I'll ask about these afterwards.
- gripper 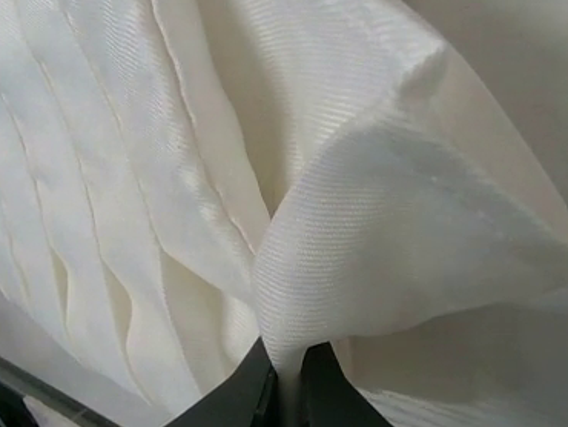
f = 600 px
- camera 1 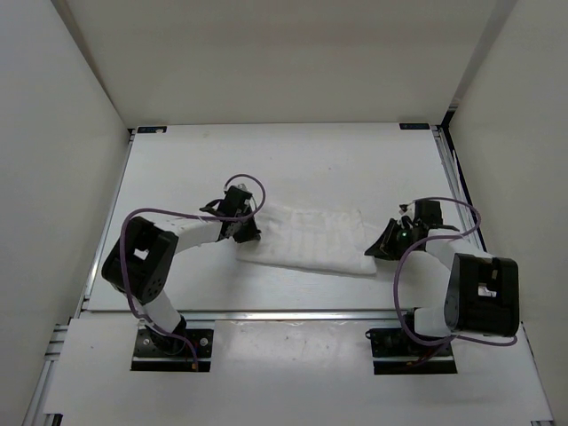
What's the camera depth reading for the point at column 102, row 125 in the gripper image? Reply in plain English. About 19.0 cm.
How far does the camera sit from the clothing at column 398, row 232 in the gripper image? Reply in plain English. 10.9 cm or so.
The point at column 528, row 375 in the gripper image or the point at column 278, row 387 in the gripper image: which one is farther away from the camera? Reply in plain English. the point at column 528, row 375 in the gripper image
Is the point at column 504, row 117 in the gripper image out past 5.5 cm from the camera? Yes
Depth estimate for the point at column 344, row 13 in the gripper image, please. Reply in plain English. 11.5 cm or so.
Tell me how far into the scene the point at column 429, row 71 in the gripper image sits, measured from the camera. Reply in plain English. The camera is 10.4 cm from the point at column 429, row 71 in the gripper image.
